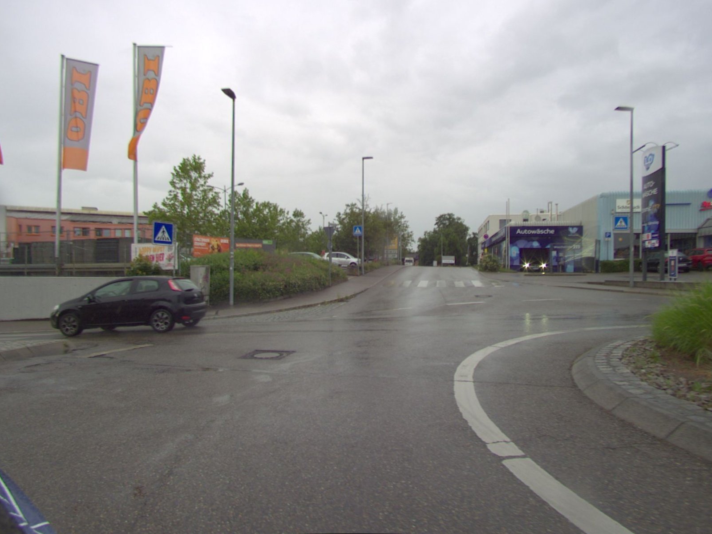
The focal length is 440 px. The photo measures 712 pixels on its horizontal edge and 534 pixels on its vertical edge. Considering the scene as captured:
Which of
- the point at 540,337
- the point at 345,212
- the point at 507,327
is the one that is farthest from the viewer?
the point at 345,212

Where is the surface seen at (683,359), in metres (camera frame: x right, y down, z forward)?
(4.63, 1.27, 6.29)

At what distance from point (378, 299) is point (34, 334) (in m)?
12.3

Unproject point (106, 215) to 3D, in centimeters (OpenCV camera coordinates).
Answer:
(-4211, -844, 7483)

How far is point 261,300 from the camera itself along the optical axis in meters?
17.7

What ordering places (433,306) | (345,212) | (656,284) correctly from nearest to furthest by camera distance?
1. (433,306)
2. (656,284)
3. (345,212)

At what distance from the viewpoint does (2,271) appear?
61.1 ft

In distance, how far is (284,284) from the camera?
731 inches

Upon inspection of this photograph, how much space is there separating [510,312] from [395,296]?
6.64 meters

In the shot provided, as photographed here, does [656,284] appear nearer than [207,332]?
No

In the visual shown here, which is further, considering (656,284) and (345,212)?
(345,212)

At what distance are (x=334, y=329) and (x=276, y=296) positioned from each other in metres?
7.34

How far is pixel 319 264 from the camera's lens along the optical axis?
23781mm

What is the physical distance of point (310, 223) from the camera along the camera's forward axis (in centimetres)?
7888

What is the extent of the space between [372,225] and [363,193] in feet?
10.8

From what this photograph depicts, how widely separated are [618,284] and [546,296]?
5.40m

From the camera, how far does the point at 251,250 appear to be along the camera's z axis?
2385 centimetres

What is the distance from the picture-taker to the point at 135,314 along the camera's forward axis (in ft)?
37.1

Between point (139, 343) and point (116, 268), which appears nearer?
point (139, 343)

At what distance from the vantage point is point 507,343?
8.50 meters

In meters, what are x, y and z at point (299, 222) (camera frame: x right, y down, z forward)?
(-10.00, -7.53, 78.01)

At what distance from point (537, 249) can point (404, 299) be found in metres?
26.9

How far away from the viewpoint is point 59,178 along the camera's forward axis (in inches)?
706
